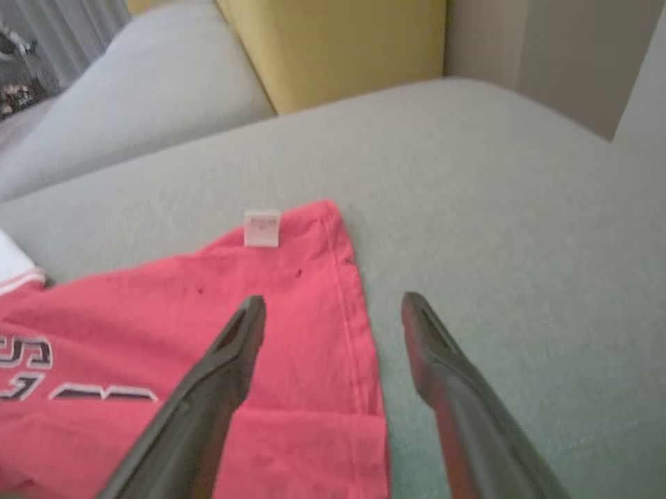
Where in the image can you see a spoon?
Not in the image
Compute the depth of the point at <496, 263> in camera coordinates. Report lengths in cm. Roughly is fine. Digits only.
23
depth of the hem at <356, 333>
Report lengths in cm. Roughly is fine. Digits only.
21
